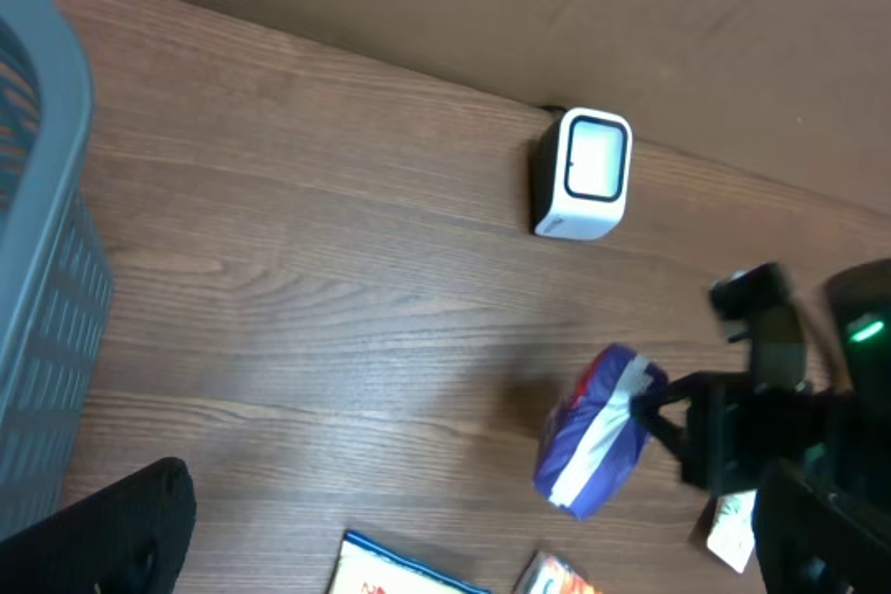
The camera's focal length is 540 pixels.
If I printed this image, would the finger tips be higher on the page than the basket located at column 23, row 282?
no
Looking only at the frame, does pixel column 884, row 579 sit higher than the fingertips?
no
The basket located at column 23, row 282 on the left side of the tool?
yes
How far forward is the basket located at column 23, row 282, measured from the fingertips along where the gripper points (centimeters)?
11 cm
